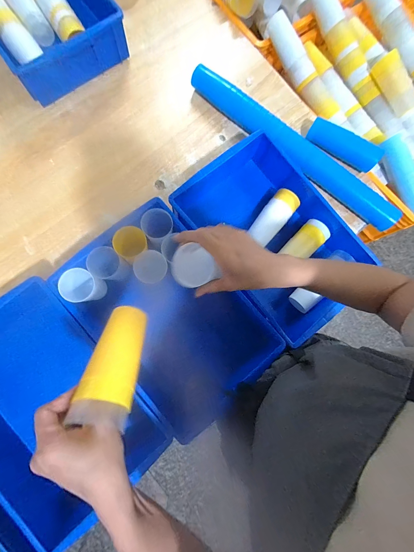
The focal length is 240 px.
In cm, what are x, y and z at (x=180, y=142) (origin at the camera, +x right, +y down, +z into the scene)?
(-6.8, -34.6, 62.0)

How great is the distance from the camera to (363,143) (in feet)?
2.034

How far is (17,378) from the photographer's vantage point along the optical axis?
1.548 ft

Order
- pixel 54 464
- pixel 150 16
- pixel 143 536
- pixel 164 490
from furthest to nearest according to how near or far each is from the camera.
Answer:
pixel 164 490
pixel 150 16
pixel 143 536
pixel 54 464

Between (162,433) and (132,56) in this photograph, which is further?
(132,56)

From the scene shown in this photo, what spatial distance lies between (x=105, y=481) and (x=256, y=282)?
268 millimetres

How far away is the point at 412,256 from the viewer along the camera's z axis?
1.494m

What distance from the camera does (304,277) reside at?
322mm

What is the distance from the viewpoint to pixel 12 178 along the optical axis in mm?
574

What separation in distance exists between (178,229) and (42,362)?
0.390m

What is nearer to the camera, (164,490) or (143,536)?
(143,536)

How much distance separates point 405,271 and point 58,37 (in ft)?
6.415

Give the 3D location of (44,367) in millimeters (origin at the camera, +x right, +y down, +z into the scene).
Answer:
(-333, 187, 491)

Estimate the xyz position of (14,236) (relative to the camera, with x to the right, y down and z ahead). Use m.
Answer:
(-0.444, -0.091, 0.552)

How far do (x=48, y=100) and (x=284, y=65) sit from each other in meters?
0.649

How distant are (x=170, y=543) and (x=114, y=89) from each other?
887 millimetres

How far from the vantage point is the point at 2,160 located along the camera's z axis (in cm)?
57.7

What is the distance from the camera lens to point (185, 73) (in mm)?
658

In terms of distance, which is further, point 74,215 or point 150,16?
point 150,16

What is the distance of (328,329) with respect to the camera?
1.424m

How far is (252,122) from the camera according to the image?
1.972 feet

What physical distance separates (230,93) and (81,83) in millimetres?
379

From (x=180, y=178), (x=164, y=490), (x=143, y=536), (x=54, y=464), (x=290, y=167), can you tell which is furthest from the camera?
(x=164, y=490)
